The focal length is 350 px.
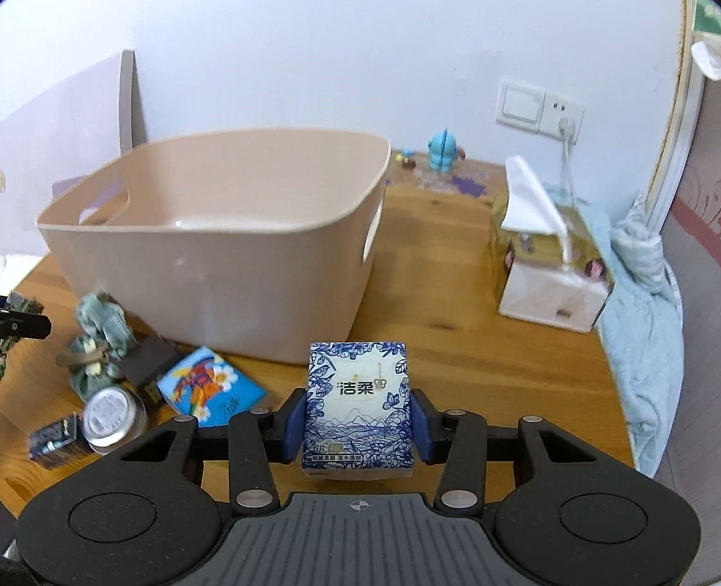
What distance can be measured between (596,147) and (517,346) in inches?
22.17

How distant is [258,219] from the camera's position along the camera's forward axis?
38.3 centimetres

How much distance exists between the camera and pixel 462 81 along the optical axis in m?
0.532

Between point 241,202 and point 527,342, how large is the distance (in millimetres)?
331

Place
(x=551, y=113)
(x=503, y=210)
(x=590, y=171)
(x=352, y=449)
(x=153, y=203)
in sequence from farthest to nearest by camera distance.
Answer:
(x=590, y=171), (x=551, y=113), (x=153, y=203), (x=503, y=210), (x=352, y=449)

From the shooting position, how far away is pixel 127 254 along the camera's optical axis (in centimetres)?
17.7

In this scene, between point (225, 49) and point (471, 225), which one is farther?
point (225, 49)

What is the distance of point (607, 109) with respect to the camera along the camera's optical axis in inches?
19.03

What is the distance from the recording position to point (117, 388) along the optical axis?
195 millimetres

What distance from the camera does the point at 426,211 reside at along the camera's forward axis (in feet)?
1.423

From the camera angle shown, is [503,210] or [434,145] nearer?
[503,210]

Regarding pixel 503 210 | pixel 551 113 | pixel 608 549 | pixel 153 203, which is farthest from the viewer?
pixel 551 113

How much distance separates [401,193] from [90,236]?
392 mm

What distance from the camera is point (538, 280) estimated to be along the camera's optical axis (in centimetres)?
25.7

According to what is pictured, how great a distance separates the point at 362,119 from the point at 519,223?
45.2 cm

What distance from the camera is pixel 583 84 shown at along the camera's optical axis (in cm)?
47.0

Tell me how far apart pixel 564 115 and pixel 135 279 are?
70.9cm

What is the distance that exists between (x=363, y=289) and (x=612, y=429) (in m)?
0.231

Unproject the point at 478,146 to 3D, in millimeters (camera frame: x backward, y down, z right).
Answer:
(-606, -287, 227)

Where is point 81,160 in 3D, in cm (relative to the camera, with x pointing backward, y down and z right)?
(-62.6, -35.5, -71.0)

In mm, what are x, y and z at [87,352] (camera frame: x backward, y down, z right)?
(-202, 41, -208)

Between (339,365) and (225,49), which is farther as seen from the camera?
(225,49)

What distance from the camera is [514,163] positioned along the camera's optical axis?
1.050 ft
